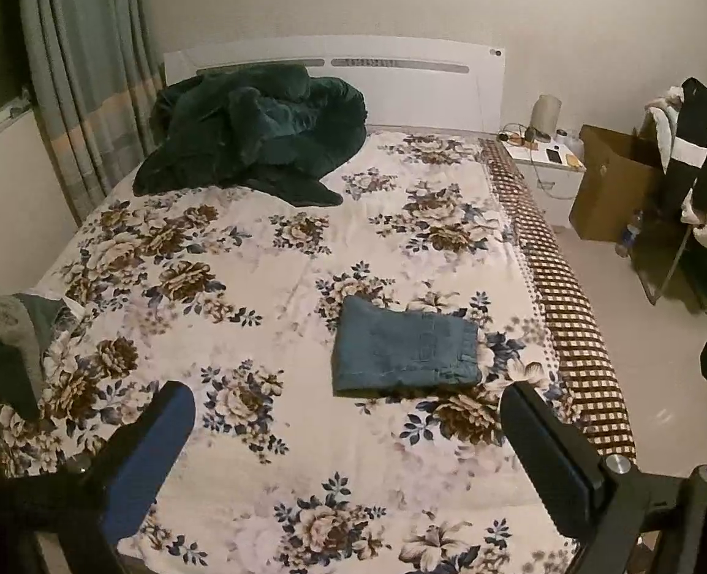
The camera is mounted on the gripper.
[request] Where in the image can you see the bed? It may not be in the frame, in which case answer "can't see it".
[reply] (233, 251)
